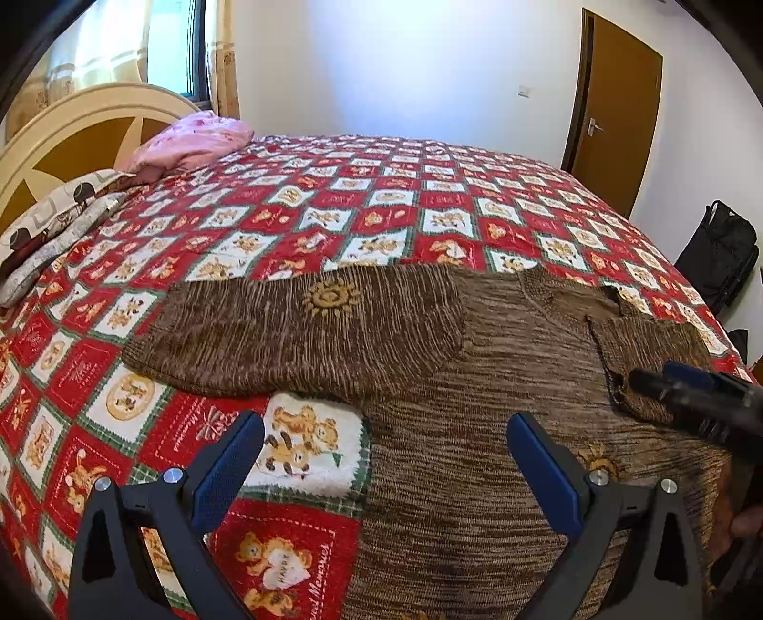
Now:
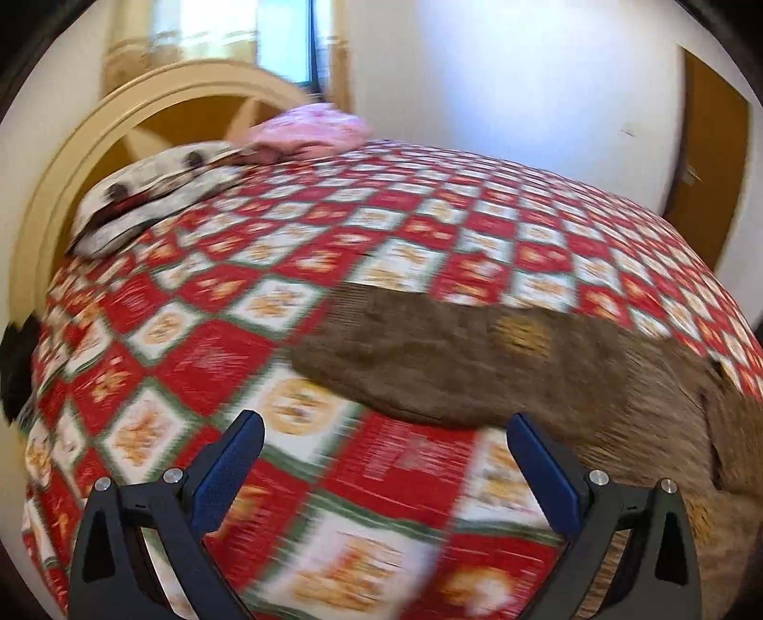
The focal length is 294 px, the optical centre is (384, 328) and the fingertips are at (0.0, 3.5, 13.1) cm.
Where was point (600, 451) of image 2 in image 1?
[413, 407]
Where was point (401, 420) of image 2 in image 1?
[204, 396]
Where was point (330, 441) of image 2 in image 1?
[147, 422]
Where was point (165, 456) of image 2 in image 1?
[52, 456]
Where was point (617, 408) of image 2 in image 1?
[444, 356]
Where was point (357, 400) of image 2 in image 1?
[168, 384]
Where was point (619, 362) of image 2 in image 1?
[454, 307]
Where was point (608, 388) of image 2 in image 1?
[432, 336]
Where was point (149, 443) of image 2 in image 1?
[43, 449]
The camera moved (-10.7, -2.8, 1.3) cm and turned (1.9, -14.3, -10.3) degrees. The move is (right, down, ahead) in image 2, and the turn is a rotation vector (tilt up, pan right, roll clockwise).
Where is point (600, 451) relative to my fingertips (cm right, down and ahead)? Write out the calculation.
In image 1: (413, 407)
Lens distortion: too large to triangulate
Depth by eye ≈ 15.8 cm
Right of the camera ≈ 15.8 cm
Down from the camera ≈ 9.0 cm
Offset = (right, down, depth) − fingertips = (15.8, 9.0, 15.8) − (0.0, 3.5, 13.1) = (15.8, 5.5, 2.7) cm
Between the fingers? no
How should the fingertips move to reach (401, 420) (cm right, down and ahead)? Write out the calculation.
In image 1: (204, 396)
Lens distortion: too large to triangulate
Depth by eye ≈ 20.0 cm
Right of the camera ≈ 1.2 cm
Down from the camera ≈ 6.5 cm
Offset = (right, down, depth) − fingertips = (1.2, 6.5, 20.0) − (0.0, 3.5, 13.1) = (1.2, 3.0, 6.9) cm
Between the fingers? no
